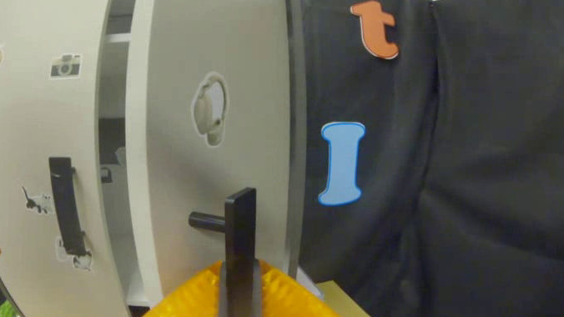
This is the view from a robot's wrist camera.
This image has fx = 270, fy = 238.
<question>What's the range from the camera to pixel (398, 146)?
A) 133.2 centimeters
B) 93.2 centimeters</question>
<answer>B</answer>
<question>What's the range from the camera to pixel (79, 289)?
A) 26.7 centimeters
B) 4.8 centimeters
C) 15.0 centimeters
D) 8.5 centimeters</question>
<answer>A</answer>
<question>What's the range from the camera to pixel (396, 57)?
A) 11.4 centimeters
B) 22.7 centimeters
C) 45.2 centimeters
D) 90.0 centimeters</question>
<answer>D</answer>
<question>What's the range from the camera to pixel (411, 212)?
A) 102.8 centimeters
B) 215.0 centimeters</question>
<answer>A</answer>
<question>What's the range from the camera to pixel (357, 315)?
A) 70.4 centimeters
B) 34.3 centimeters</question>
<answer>A</answer>
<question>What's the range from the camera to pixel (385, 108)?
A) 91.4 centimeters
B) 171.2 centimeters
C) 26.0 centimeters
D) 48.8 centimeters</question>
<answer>A</answer>
